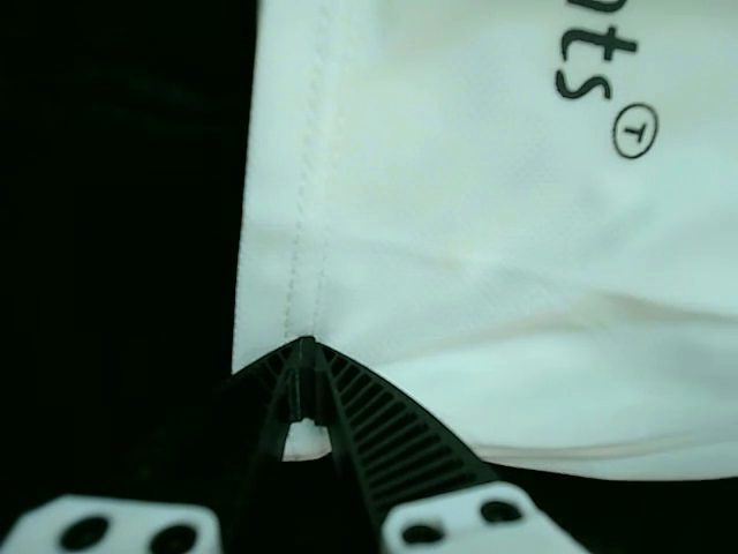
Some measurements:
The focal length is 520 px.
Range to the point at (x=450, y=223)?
That's 5.6 in.
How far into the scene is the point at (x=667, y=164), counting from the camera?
Close to 5.9 in.
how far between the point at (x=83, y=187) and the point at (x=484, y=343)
About 4.6 in.
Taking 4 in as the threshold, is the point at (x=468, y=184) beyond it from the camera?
yes
